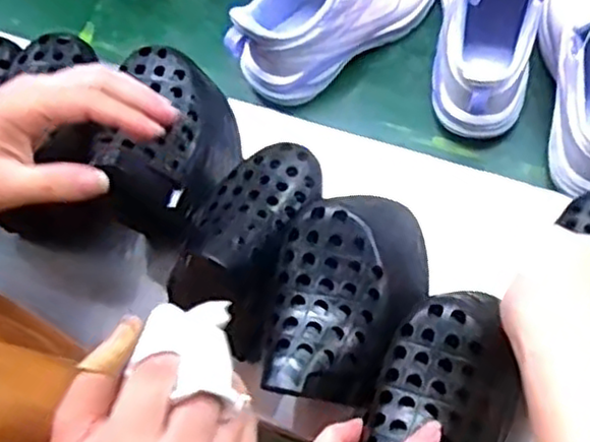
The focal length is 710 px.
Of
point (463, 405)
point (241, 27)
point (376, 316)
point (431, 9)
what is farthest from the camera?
point (431, 9)

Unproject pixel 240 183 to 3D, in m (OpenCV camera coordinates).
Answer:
(-0.034, -0.024, 0.480)

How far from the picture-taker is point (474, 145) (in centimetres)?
58.5

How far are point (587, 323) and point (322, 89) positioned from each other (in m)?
0.346

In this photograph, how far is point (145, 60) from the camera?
0.537m

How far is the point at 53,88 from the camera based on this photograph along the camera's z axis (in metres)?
0.377

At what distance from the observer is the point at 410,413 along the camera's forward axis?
14.96 inches

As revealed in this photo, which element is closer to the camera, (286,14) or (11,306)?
(11,306)

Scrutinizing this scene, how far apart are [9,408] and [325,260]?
175mm

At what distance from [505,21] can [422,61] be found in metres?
0.098

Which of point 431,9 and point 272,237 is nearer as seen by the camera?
point 272,237

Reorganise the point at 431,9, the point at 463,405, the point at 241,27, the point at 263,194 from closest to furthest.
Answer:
1. the point at 463,405
2. the point at 263,194
3. the point at 241,27
4. the point at 431,9

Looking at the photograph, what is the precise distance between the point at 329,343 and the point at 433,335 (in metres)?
0.061

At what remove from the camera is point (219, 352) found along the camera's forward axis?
0.310 meters

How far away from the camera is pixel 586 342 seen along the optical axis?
1.049ft

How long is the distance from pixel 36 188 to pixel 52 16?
1.298 ft

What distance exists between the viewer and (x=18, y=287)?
2.047ft

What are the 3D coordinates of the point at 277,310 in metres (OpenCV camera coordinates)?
(-0.009, 0.052, 0.419)

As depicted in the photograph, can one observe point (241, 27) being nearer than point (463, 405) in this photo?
No

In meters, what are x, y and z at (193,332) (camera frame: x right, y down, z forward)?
(-0.041, 0.047, 0.313)

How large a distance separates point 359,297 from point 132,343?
15.3cm

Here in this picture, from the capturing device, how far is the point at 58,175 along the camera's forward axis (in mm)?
371

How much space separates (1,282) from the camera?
24.19 inches
